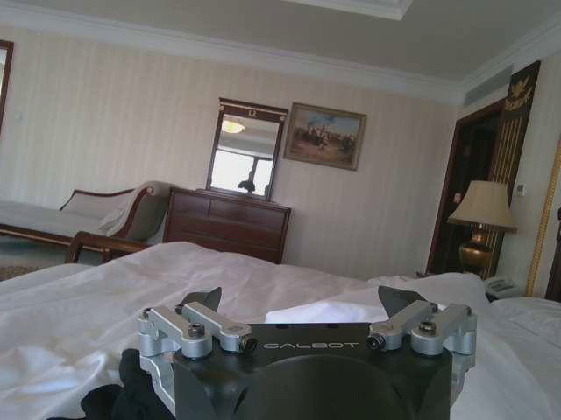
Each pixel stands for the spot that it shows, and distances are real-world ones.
Length of the straight line joining pixel [513, 149] and pixel [110, 203]?
3.50 m

What's the difference between how far pixel [125, 95] is and how far pixel [513, 149] is from the camera?
1.09 m

what is distance of pixel [500, 241] to the camera
2.42 m

Find the real distance, not the image one, between pixel [125, 95] and pixel [269, 199].
1.81 m

Estimate how far from the lens pixel [110, 203] is.
3.43 m

Depth of pixel [77, 71] from the viewer?
3.51 m

I'd like the distance from the camera to pixel [356, 170].
3.53 m

How far from pixel [500, 241] is pixel [356, 170]?
1.50 m

